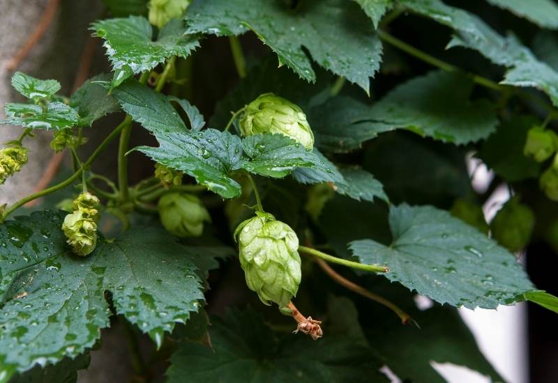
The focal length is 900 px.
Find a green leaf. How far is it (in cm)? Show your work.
Location: (446, 260)
Edge pixels: (352, 241), (532, 289)
Size in the image = sqrt((532 - 352)**2 + (289 - 241)**2) = 186 px
True size ~ 8.3 cm
Depth = focal length * true size / size in the image = 900 * 8.3 / 186 = 40.2 cm
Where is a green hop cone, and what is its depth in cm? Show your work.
Location: (269, 258)
Edge pixels: (256, 212), (284, 306)
Size in the image = sqrt((284 - 256)**2 + (306 - 212)**2) = 98 px
True size ~ 3.7 cm
Depth = focal length * true size / size in the image = 900 * 3.7 / 98 = 34.0 cm
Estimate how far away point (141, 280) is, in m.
0.35
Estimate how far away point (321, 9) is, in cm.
43.0
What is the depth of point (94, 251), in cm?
36.6
